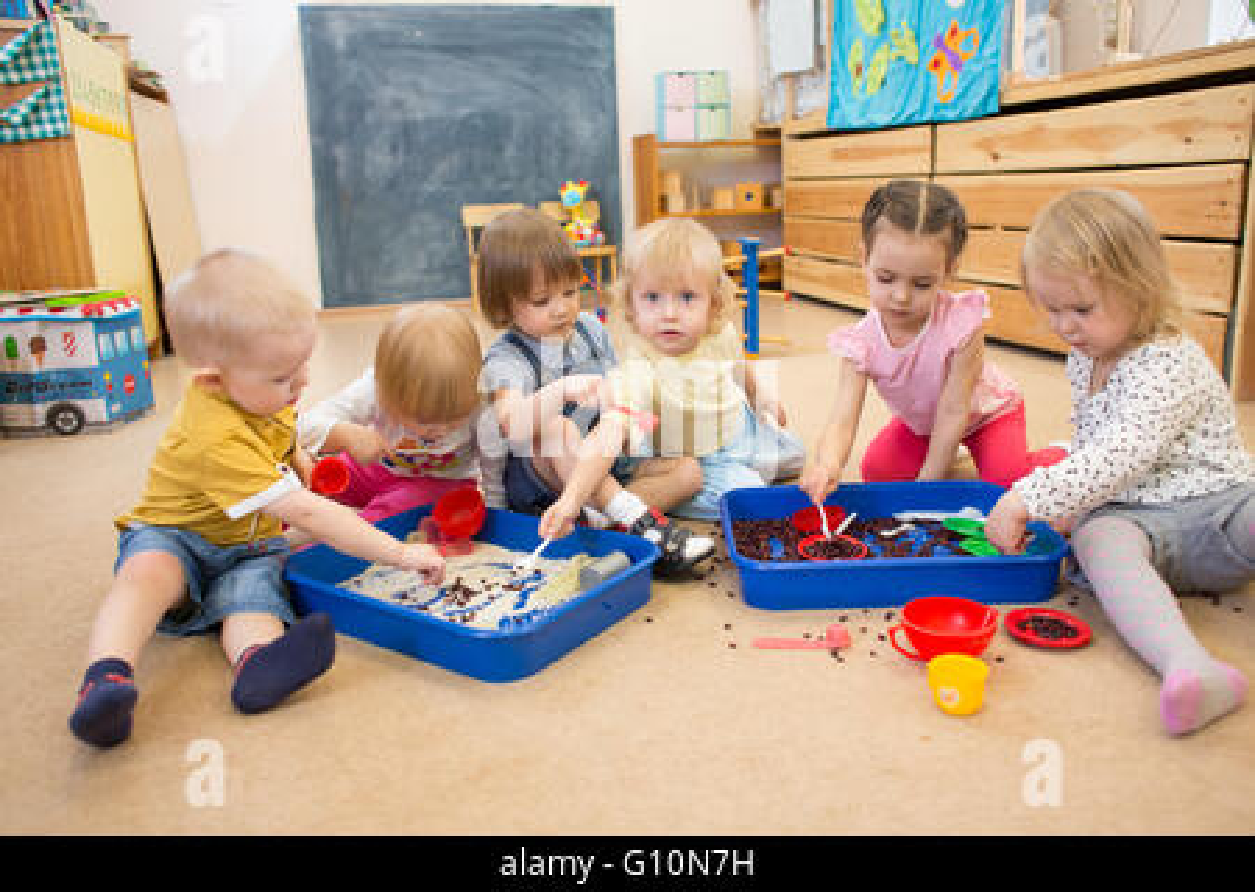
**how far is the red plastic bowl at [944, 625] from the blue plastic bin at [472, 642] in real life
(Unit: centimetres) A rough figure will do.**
62

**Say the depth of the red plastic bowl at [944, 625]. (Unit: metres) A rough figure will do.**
1.72

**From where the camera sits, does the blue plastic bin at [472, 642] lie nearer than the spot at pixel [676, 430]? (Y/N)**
Y

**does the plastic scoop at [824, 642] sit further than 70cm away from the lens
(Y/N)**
Y

